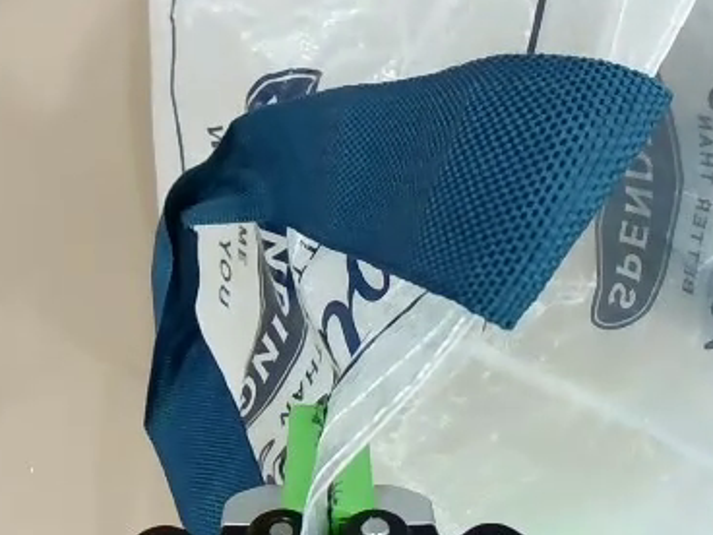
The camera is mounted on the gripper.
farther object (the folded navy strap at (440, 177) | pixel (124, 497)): Pixel (124, 497).
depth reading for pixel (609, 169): 3.9 in.
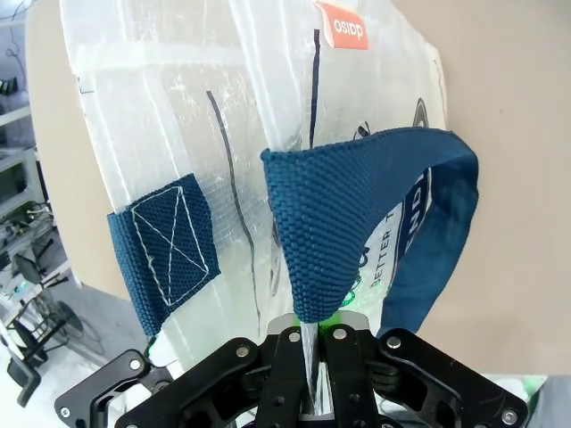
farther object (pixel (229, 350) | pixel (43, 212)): Pixel (43, 212).
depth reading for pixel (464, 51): 10.1 in.
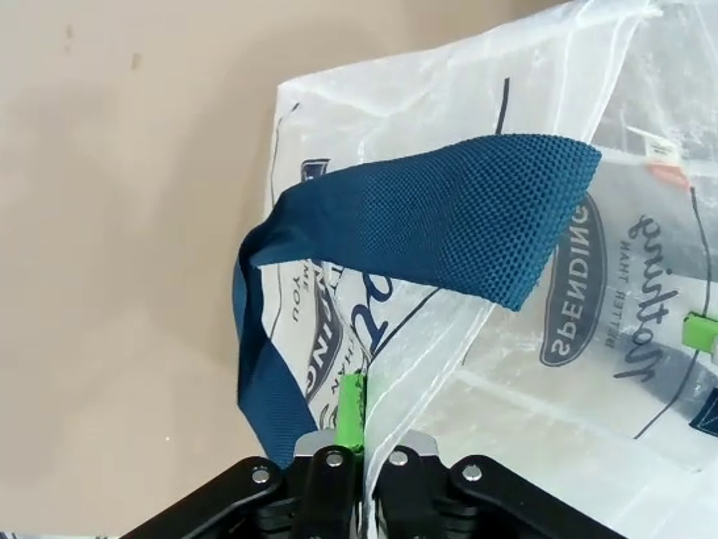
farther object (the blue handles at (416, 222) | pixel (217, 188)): Pixel (217, 188).
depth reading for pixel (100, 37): 11.0 in.
